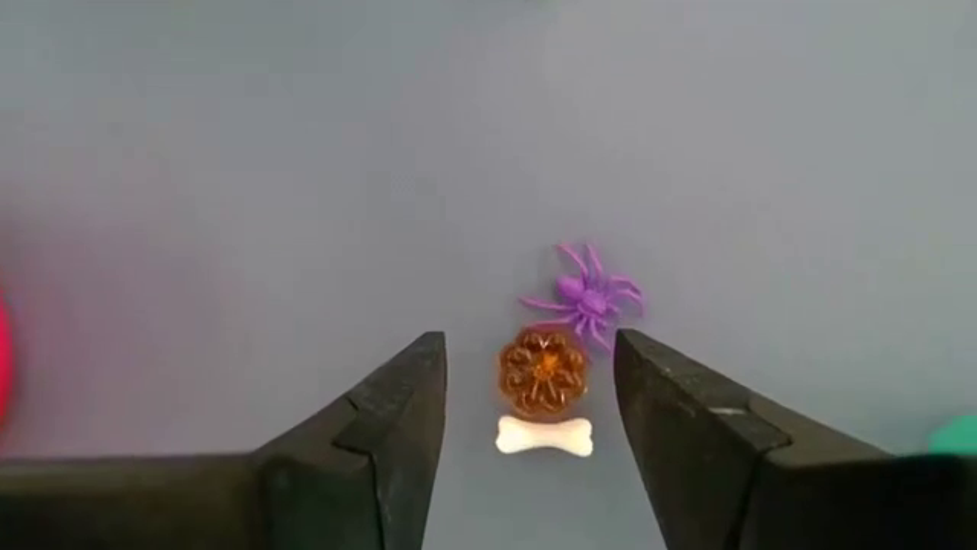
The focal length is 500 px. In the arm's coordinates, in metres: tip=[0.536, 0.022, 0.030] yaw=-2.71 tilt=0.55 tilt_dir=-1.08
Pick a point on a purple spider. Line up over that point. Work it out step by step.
Purple spider: pixel (591, 291)
Where the gripper would land: (530, 359)
Offset right in the image ≈ 0.017 m
Offset up in the image ≈ 0.018 m
Image right, in the arm's axes = (cos(yaw), sin(yaw)) = (cos(-2.71), sin(-2.71)) = (-0.908, -0.418)
Image up, in the arm's axes = (-sin(yaw), cos(yaw)) = (0.418, -0.908)
Move = offset right × image right + offset up × image up = 0.017 × (-0.908, -0.418) + 0.018 × (0.418, -0.908) = (-0.008, -0.023) m
New position = tip + move = (0.536, 0.022) + (-0.008, -0.023) = (0.528, -0.001) m
Length of the move = √((-0.008)² + (-0.023)²) = 0.024 m
Lined up before moving (within 0.02 m)? 0.024 ≥ 0.02, so no
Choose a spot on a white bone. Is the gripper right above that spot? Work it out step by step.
White bone: pixel (524, 436)
Where the gripper would land: (530, 359)
Offset right in the image ≈ -0.002 m
Offset up in the image ≈ -0.020 m
Image right, in the arm's axes = (cos(yaw), sin(yaw)) = (cos(-2.71), sin(-2.71)) = (-0.908, -0.418)
Image up, in the arm's axes = (-sin(yaw), cos(yaw)) = (0.418, -0.908)
Move = offset right × image right + offset up × image up = -0.002 × (-0.908, -0.418) + (-0.020) × (0.418, -0.908) = (-0.007, 0.019) m
New position = tip + move = (0.536, 0.022) + (-0.007, 0.019) = (0.529, 0.041) m
Length of the move = √((-0.007)² + 0.019²) = 0.02025 m
Lined up (within 0.02 m)? 0.02025 ≥ 0.02, so no
